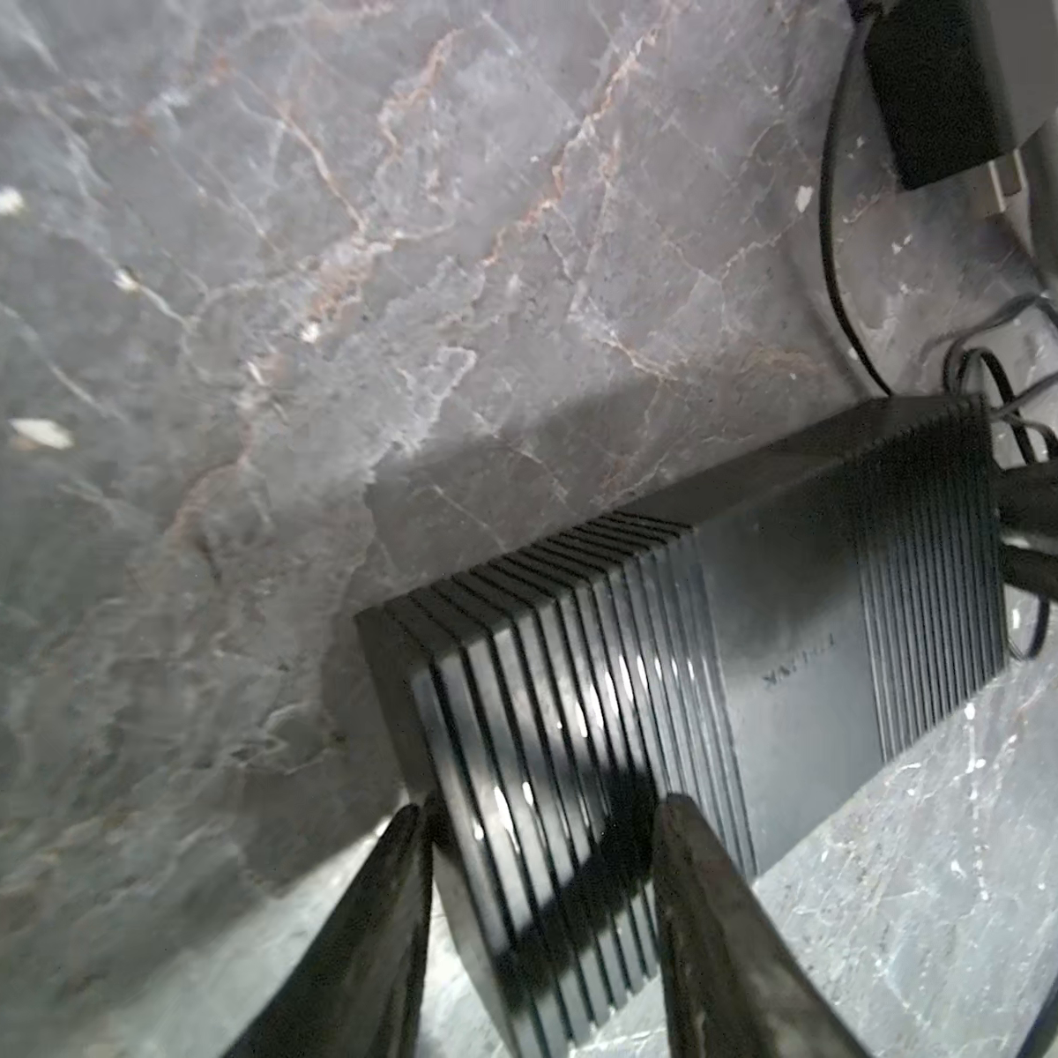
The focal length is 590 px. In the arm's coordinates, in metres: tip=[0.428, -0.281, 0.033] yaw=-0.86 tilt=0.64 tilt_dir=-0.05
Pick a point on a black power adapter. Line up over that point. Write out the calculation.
Black power adapter: pixel (962, 60)
Where the gripper would land: (539, 844)
Gap right in the image ≈ 0.103 m
Gap up in the image ≈ 0.142 m
Image right, in the arm's axes = (cos(yaw), sin(yaw)) = (cos(-0.86), sin(-0.86)) = (0.652, -0.758)
Image up, in the arm's axes = (-sin(yaw), cos(yaw)) = (0.758, 0.652)
Move = gap right * image right + gap up * image up = 0.103 * (0.652, -0.758) + 0.142 * (0.758, 0.652) = (0.175, 0.015) m
Target = tip + move = (0.428, -0.281) + (0.175, 0.015) = (0.603, -0.266) m
Distance to move = sqrt(0.175^2 + 0.015^2) = 0.176 m
Already lined up (within 0.02 m)? 0.176 >= 0.02, so no
